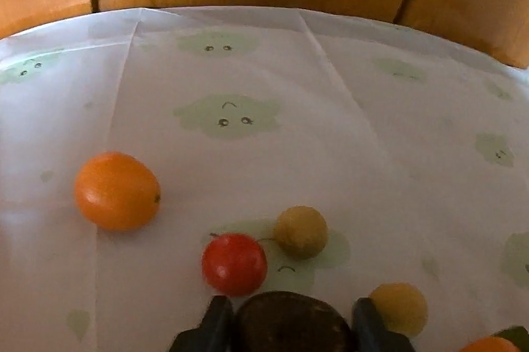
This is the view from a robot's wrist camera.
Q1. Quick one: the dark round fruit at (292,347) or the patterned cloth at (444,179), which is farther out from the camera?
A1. The farther one is the patterned cloth.

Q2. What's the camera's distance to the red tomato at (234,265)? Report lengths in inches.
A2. Its depth is about 4.6 inches.

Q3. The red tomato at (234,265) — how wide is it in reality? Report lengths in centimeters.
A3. I'd say 2.5 centimeters.

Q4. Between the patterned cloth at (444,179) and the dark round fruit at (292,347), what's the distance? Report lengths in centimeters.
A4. My estimate is 16.4 centimeters.

